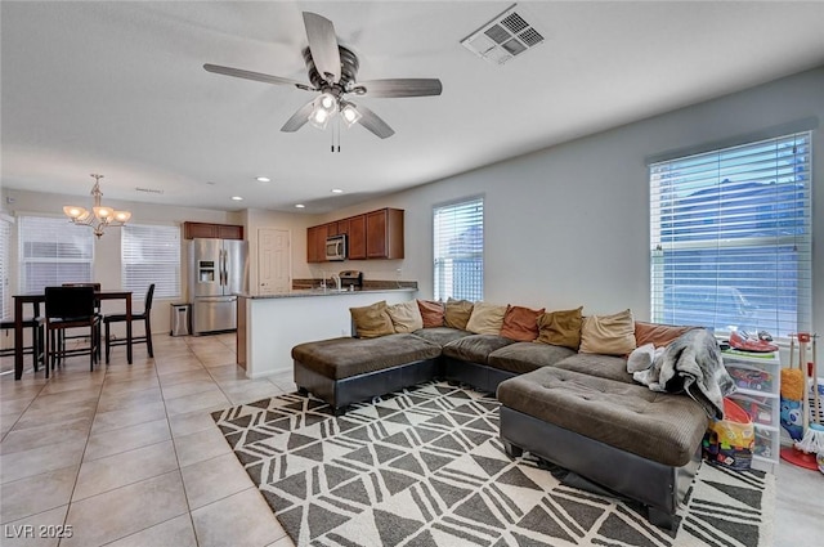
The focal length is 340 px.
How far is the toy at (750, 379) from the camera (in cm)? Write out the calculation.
Endpoints: (728, 372), (772, 377)
Real size ≈ 29.2 cm
Size in pixels = sqrt((772 - 728)^2 + (377 - 372)^2) = 44 px
Distance from the camera = focal length * real size / size in pixels = 340 * 29.2 / 44 = 225.6 cm
